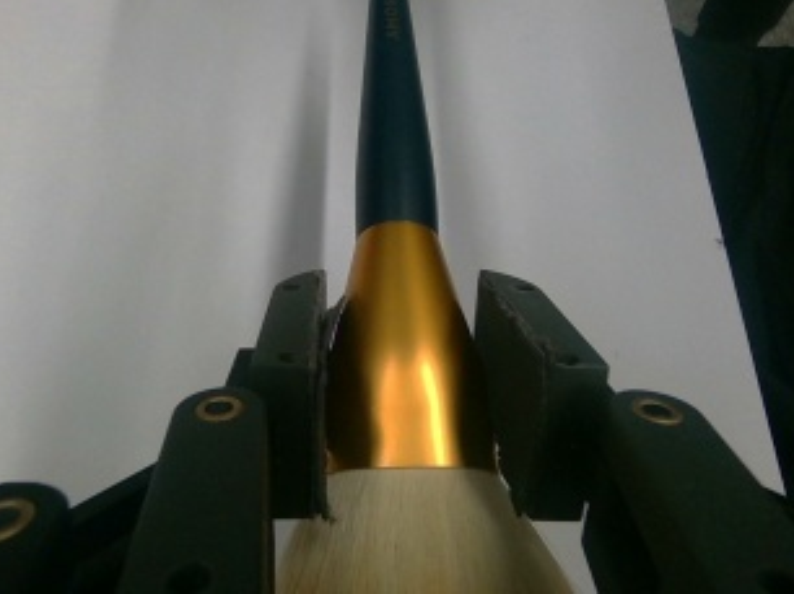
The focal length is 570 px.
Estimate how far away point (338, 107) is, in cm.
21.4
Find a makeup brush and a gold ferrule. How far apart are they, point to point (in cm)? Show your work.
Makeup brush: at (424, 535), depth: about 6.3 cm
Gold ferrule: at (408, 418), depth: about 7.3 cm
Offset across the image: about 1.1 cm
Depth offset = 7.3 - 6.3 = 1.0 cm
Total distance = sqrt(offset across the image^2 + depth offset^2) = sqrt(1.1^2 + 1.0^2) = 1.5 cm
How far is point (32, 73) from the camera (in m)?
0.219
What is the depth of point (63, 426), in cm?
17.9
